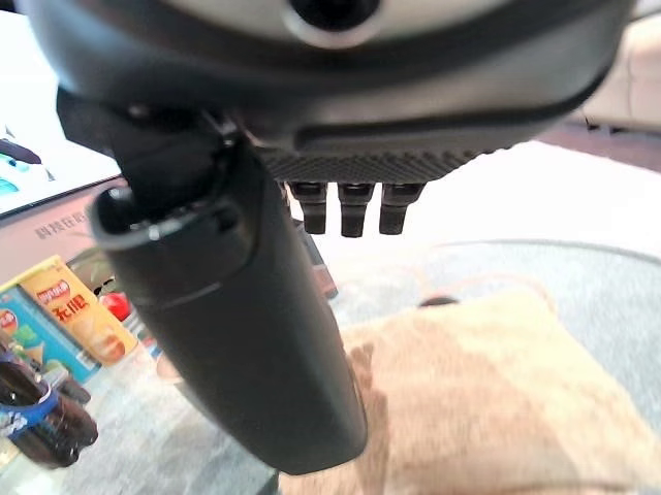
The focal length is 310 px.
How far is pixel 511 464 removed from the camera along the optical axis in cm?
13.2

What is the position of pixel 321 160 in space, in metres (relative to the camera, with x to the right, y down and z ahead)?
(-0.002, -0.022, 0.071)

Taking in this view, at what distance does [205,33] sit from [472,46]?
3.4cm

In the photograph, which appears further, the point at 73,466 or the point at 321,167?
the point at 73,466

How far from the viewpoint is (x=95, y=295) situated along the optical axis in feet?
1.739

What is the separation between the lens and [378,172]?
3.26 inches

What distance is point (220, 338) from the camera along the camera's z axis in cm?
6.2

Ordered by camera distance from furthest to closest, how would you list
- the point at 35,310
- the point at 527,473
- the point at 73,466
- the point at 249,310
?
the point at 35,310, the point at 73,466, the point at 527,473, the point at 249,310

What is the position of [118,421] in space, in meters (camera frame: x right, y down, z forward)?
(-0.254, 0.198, 0.375)

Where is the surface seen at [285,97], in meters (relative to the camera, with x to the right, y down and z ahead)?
(-0.006, -0.023, 0.046)

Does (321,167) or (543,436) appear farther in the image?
(543,436)

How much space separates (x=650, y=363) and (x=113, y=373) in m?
0.624

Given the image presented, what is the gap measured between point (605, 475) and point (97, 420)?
50.3cm

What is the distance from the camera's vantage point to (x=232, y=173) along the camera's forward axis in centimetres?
5.6

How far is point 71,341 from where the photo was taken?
47.5 cm

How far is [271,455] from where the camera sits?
0.285ft

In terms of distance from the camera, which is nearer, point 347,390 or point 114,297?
point 347,390

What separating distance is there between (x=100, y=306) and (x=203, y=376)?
550 millimetres

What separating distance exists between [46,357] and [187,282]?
57.6 centimetres

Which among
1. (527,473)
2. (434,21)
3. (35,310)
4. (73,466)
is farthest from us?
(35,310)

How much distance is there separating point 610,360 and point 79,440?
50.3 cm

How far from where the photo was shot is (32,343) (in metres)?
0.444

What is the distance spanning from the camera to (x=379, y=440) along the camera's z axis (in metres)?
0.149
